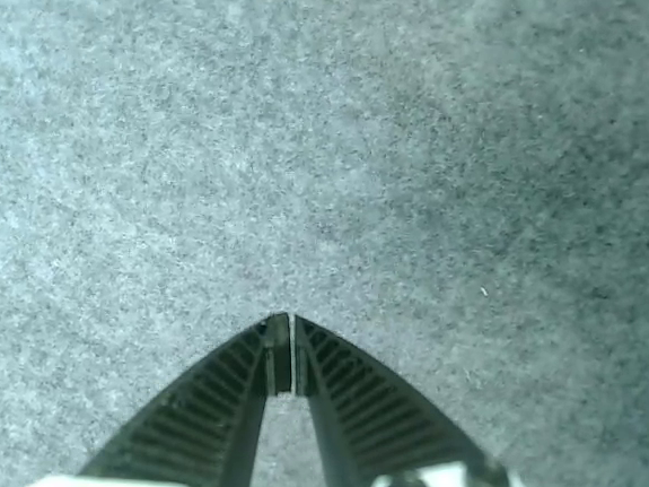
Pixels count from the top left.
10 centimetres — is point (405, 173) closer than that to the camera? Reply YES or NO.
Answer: NO
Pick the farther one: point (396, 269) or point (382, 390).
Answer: point (396, 269)
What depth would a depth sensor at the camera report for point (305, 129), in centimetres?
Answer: 20.0
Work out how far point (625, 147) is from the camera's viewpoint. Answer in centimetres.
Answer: 19.5
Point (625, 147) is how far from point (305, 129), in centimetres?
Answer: 12.2
